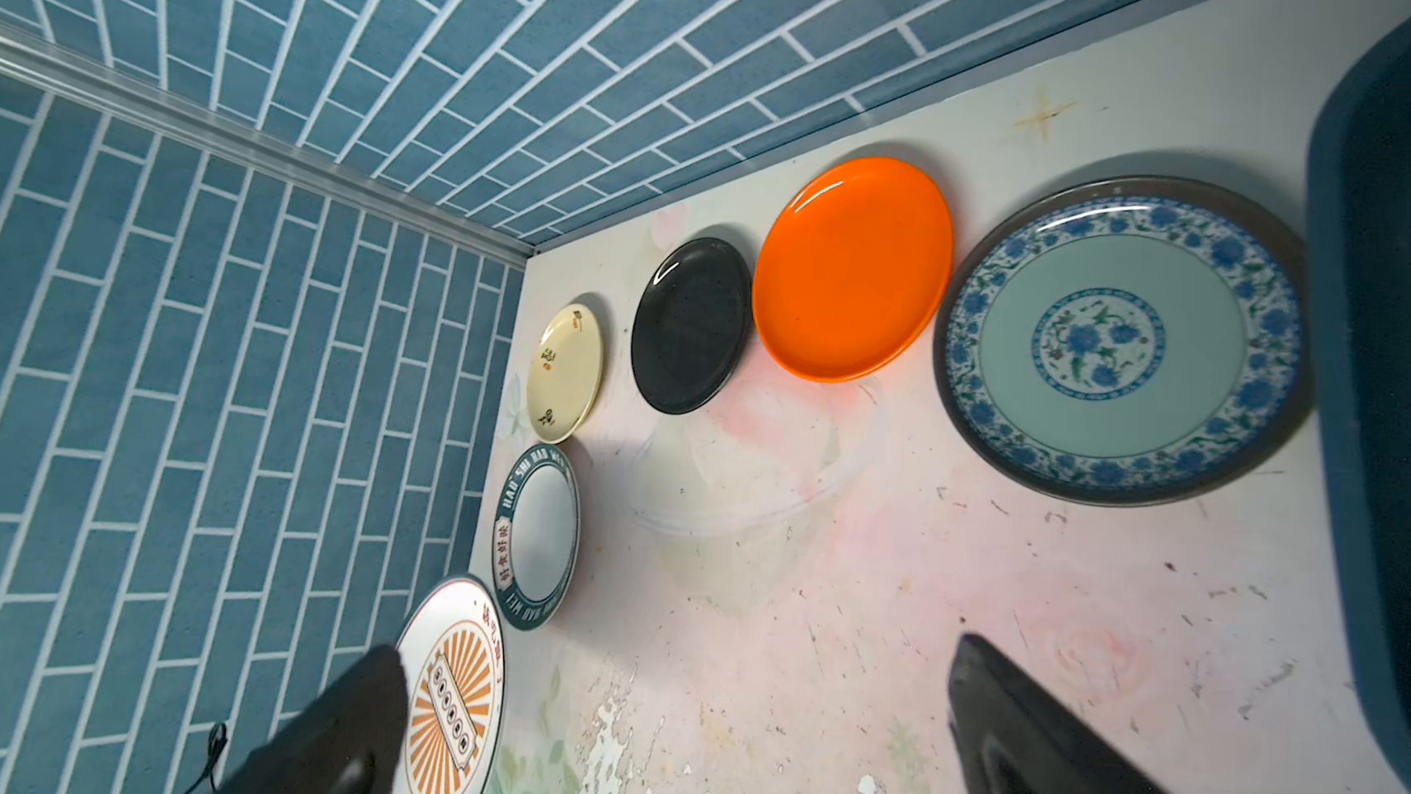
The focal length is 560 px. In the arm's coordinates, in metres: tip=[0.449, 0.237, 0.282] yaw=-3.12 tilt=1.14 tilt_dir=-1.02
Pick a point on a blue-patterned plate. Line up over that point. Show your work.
Blue-patterned plate: at (1125, 335)
Where the gripper would land: (1086, 637)
Offset right in the picture ≈ 0.053 m
Offset up in the picture ≈ 0.125 m
Picture right, in the arm's axes = (cos(yaw), sin(yaw)) = (cos(-3.12), sin(-3.12)) = (-1.000, -0.022)
Picture up, in the arm's axes = (-sin(yaw), cos(yaw)) = (0.022, -1.000)
Move = offset right · picture right + offset up · picture up = 0.053 · (-1.000, -0.022) + 0.125 · (0.022, -1.000) = (-0.050, -0.126) m
Target = tip + move = (0.449, 0.237) + (-0.050, -0.126) = (0.399, 0.111) m
Distance to move = √((-0.050)² + (-0.126)²) = 0.136 m
Lined up to begin with (within 0.02 m)? 0.136 ≥ 0.02, so no
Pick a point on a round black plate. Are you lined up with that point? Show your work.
Round black plate: at (695, 308)
Where the gripper would land: (1086, 637)
Offset right in the picture ≈ -0.224 m
Offset up in the picture ≈ 0.246 m
Picture right, in the arm's axes = (cos(yaw), sin(yaw)) = (cos(-3.12), sin(-3.12)) = (-1.000, -0.022)
Picture up, in the arm's axes = (-sin(yaw), cos(yaw)) = (0.022, -1.000)
Move = offset right · picture right + offset up · picture up = -0.224 · (-1.000, -0.022) + 0.246 · (0.022, -1.000) = (0.229, -0.241) m
Target = tip + move = (0.449, 0.237) + (0.229, -0.241) = (0.678, -0.004) m
Distance to move = √(0.229² + (-0.241)²) = 0.332 m
Lined up (within 0.02 m)? 0.332 ≥ 0.02, so no
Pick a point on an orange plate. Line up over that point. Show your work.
Orange plate: at (855, 256)
Where the gripper would land: (1086, 637)
Offset right in the picture ≈ -0.072 m
Offset up in the picture ≈ 0.226 m
Picture right, in the arm's axes = (cos(yaw), sin(yaw)) = (cos(-3.12), sin(-3.12)) = (-1.000, -0.022)
Picture up, in the arm's axes = (-sin(yaw), cos(yaw)) = (0.022, -1.000)
Move = offset right · picture right + offset up · picture up = -0.072 · (-1.000, -0.022) + 0.226 · (0.022, -1.000) = (0.077, -0.224) m
Target = tip + move = (0.449, 0.237) + (0.077, -0.224) = (0.526, 0.013) m
Distance to move = √(0.077² + (-0.224)²) = 0.237 m
Lined up to begin with (within 0.02 m)? 0.237 ≥ 0.02, so no
